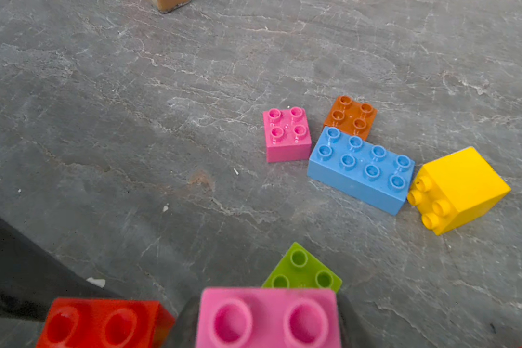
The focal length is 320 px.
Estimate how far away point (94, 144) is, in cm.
24.7
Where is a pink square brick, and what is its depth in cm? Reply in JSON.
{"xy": [267, 344], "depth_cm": 6.8}
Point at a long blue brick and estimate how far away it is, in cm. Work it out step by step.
Pixel: (372, 174)
Opposite edges: (313, 151), (408, 189)
Apparent size = √((408 - 313)² + (189 - 151)²) = 102 px
Physical size ≈ 6.2 cm
Depth = focal length × physical size / apparent size = 320 × 6.2 / 102 = 19.5 cm
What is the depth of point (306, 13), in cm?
35.4
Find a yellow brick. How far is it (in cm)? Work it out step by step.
Pixel: (456, 188)
Opposite edges: (422, 218), (485, 161)
Apparent size = √((485 - 422)² + (218 - 161)²) = 85 px
Physical size ≈ 5.0 cm
Depth = focal length × physical size / apparent size = 320 × 5.0 / 85 = 18.8 cm
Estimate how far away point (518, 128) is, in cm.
25.6
